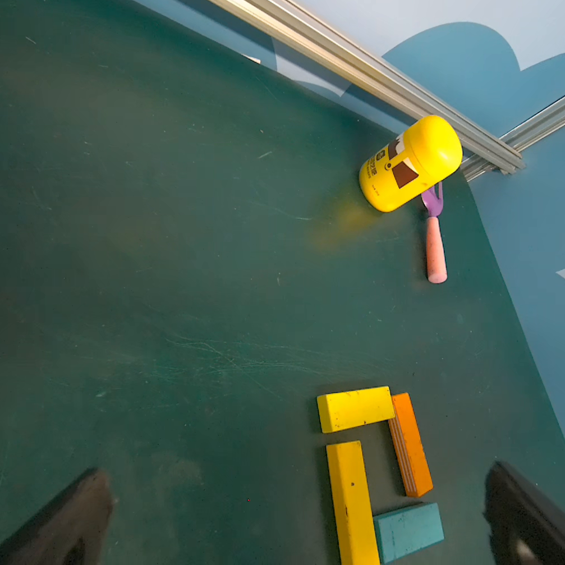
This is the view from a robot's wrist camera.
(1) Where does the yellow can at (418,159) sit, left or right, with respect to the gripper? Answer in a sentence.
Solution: To center on the yellow can at (418,159), the arm must translate right.
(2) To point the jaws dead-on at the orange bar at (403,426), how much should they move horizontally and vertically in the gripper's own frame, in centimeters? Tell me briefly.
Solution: It's 10.2 centimeters to the right and 21.9 centimeters down.
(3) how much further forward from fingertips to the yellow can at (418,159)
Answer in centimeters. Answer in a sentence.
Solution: Ignoring sideways offset, the yellow can at (418,159) is ahead of the fingertips along the approach axis by 36.0 centimeters.
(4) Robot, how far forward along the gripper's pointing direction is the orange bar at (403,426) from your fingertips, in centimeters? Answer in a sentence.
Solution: Depth-wise, along the approach, the orange bar at (403,426) lies in front of the fingers by 19.1 centimeters.
